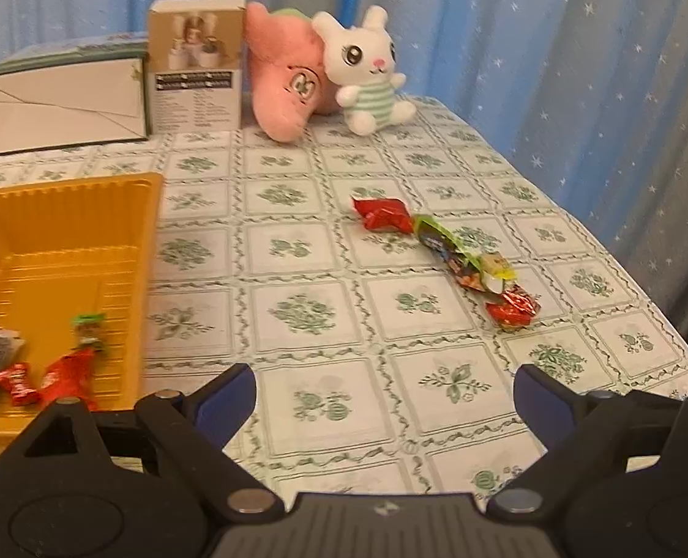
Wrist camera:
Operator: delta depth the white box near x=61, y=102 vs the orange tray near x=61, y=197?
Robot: Around 13.7 centimeters.
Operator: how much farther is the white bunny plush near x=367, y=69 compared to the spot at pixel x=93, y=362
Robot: Around 28.4 centimeters.
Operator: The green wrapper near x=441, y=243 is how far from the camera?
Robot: Around 42.4 centimeters.
